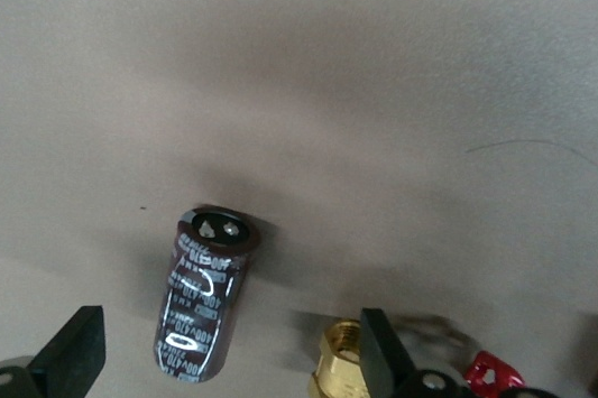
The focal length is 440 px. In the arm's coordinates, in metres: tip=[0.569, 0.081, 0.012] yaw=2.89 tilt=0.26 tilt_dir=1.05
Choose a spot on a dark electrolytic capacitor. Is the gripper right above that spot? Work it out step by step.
Dark electrolytic capacitor: at (217, 240)
Where the gripper would land: (232, 331)
Gap right in the picture ≈ -0.003 m
Gap up in the picture ≈ 0.041 m
Picture right, in the arm's axes = (cos(yaw), sin(yaw)) = (cos(2.89), sin(2.89)) = (-0.969, 0.249)
Picture up, in the arm's axes = (-sin(yaw), cos(yaw)) = (-0.249, -0.969)
Move = gap right × picture right + gap up × picture up = -0.003 × (-0.969, 0.249) + 0.041 × (-0.249, -0.969) = (-0.007, -0.040) m
Target = tip + move = (0.569, 0.081) + (-0.007, -0.040) = (0.562, 0.041) m
Distance to move = √((-0.007)² + (-0.040)²) = 0.041 m
Lined up (within 0.02 m)? 0.041 ≥ 0.02, so no
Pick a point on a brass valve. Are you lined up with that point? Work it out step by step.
Brass valve: at (339, 395)
Where the gripper would land: (232, 331)
Gap right in the picture ≈ 0.041 m
Gap up in the picture ≈ -0.029 m
Picture right, in the arm's axes = (cos(yaw), sin(yaw)) = (cos(2.89), sin(2.89)) = (-0.969, 0.249)
Picture up, in the arm's axes = (-sin(yaw), cos(yaw)) = (-0.249, -0.969)
Move = gap right × picture right + gap up × picture up = 0.041 × (-0.969, 0.249) + (-0.029) × (-0.249, -0.969) = (-0.033, 0.038) m
Target = tip + move = (0.569, 0.081) + (-0.033, 0.038) = (0.536, 0.119) m
Distance to move = √((-0.033)² + 0.038²) = 0.050 m
Lined up (within 0.02 m)? 0.050 ≥ 0.02, so no
